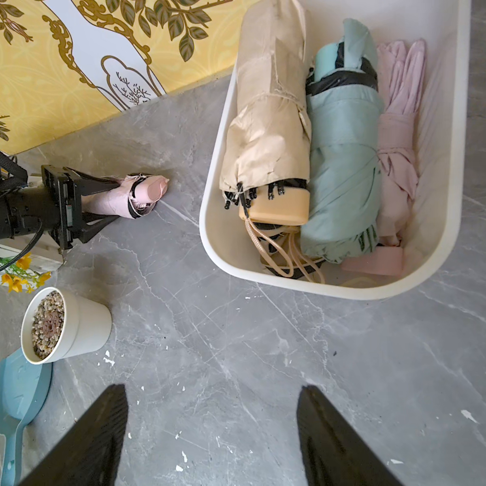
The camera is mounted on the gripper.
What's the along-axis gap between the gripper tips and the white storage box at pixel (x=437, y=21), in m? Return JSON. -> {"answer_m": 0.190}
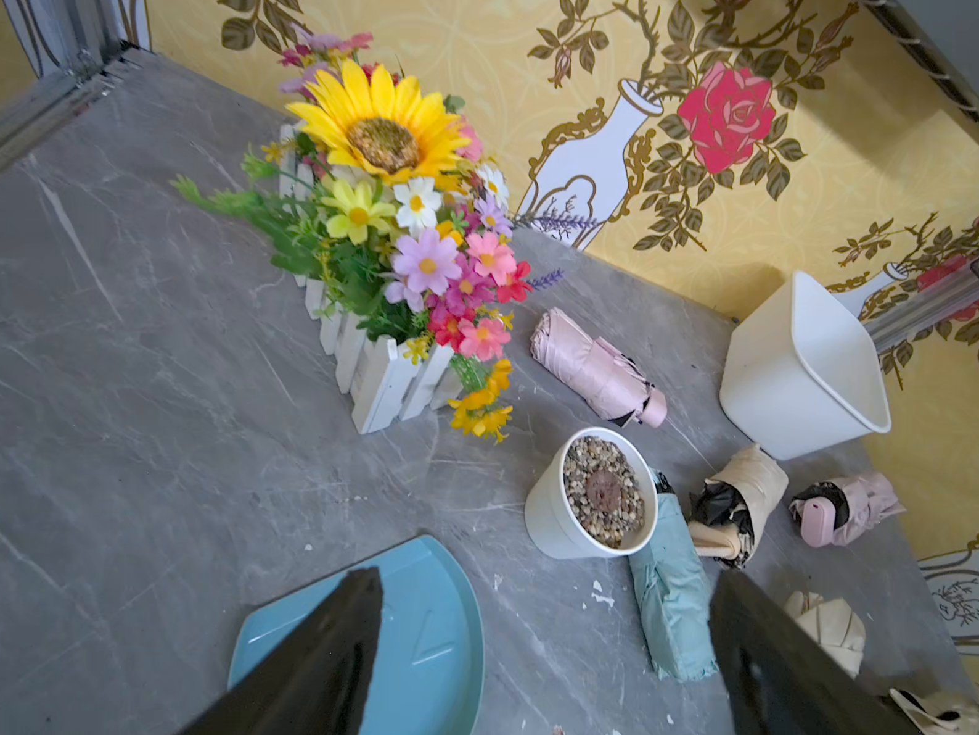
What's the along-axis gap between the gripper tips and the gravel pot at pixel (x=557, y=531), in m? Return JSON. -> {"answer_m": 0.162}
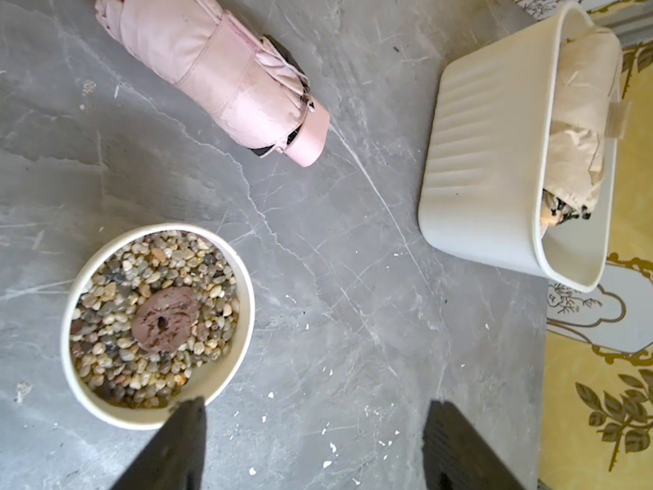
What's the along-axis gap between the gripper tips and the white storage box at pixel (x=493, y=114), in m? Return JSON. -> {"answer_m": 0.308}
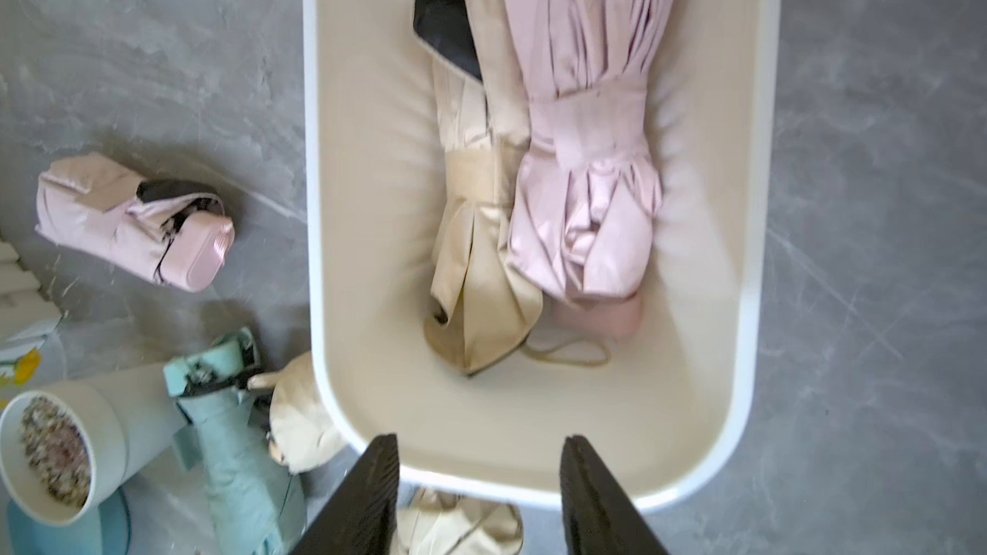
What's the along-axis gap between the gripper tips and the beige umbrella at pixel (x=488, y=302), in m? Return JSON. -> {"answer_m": 0.106}
